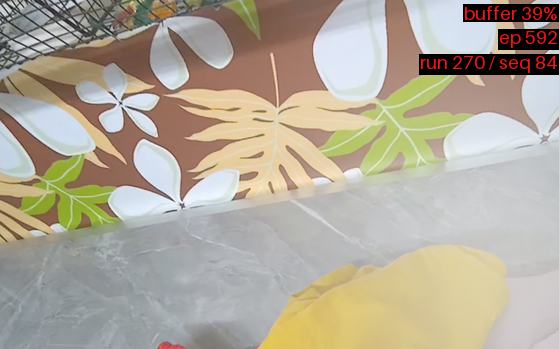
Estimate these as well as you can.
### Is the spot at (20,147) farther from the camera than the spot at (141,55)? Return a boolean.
true

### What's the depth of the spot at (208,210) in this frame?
around 62.0 cm

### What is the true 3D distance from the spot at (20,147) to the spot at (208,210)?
around 26.9 cm

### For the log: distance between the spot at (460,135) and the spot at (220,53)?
around 29.6 cm

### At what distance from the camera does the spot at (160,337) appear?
around 48.3 cm

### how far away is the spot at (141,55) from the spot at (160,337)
around 30.0 cm

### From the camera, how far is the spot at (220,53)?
around 50.0 cm

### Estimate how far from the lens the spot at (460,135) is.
around 51.6 cm

